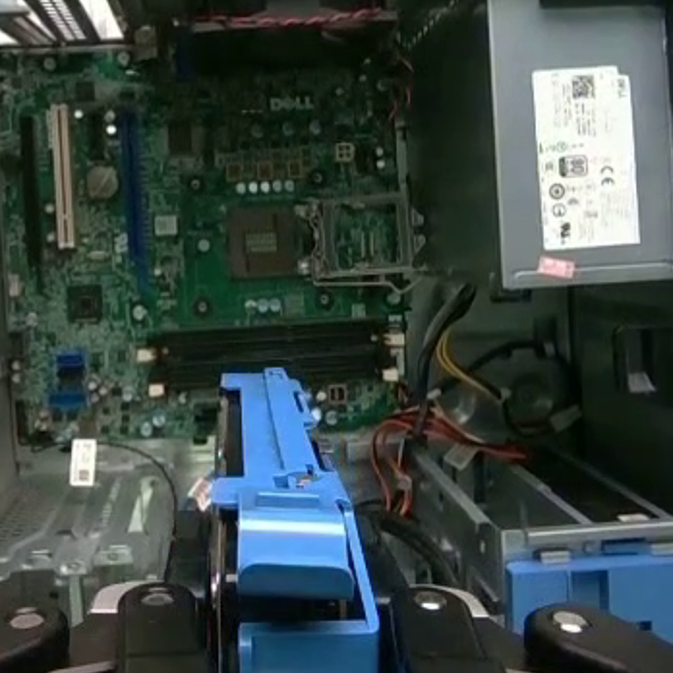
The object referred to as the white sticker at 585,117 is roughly 7.6 cm long.
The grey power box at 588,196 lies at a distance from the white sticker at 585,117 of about 3.4 cm.
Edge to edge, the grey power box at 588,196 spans 7.7 cm.
